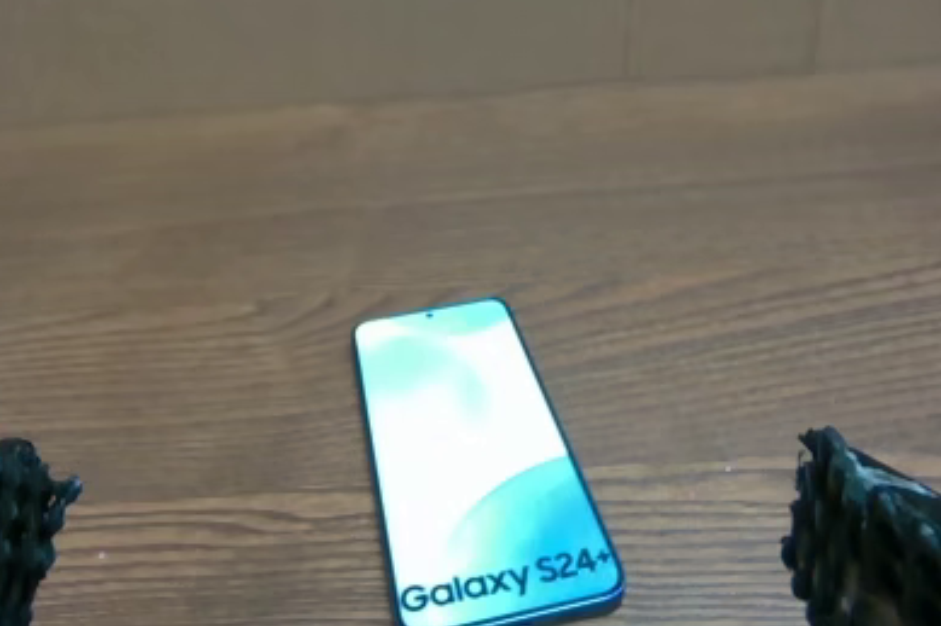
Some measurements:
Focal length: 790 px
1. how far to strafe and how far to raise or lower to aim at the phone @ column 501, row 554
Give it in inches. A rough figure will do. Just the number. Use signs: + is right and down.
1, 6
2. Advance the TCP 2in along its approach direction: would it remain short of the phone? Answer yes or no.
yes
